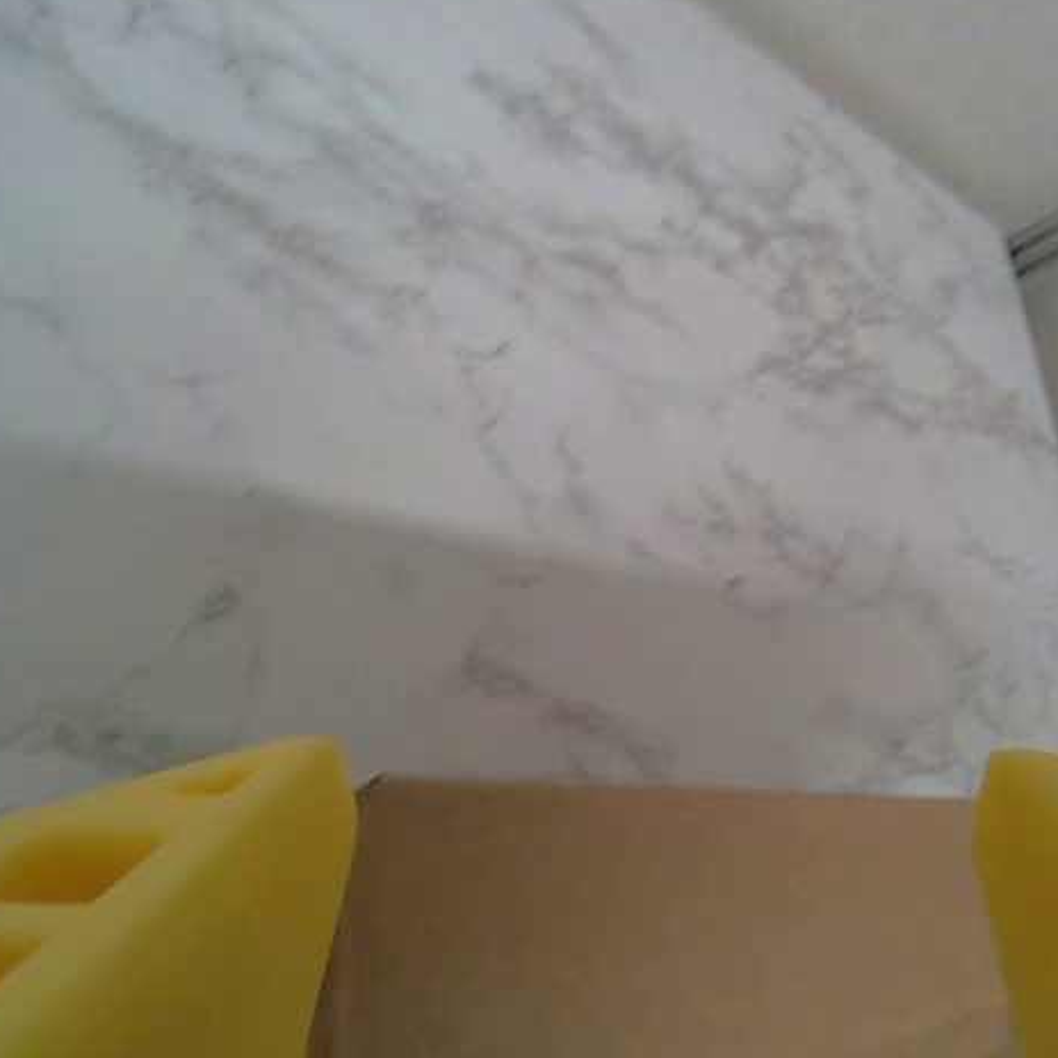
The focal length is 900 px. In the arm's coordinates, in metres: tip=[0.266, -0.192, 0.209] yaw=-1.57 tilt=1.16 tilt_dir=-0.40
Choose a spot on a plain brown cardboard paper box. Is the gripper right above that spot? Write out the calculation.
Plain brown cardboard paper box: pixel (582, 924)
Spot straight below the gripper: (511, 820)
Error right in the picture ≈ 0.014 m
Error up in the picture ≈ -0.011 m
Picture right, in the arm's axes = (cos(yaw), sin(yaw)) = (cos(-1.57), sin(-1.57)) = (0.001, -1.000)
Picture up, in the arm's axes = (-sin(yaw), cos(yaw)) = (1.000, 0.001)
Move = error right × picture right + error up × picture up = 0.014 × (0.001, -1.000) + (-0.011) × (1.000, 0.001) = (-0.011, -0.014) m
Goal = tip + move = (0.266, -0.192) + (-0.011, -0.014) = (0.255, -0.206) m
Distance to move = √((-0.011)² + (-0.014)²) = 0.018 m
Lined up (within 0.02 m)? 0.018 < 0.02, so yes
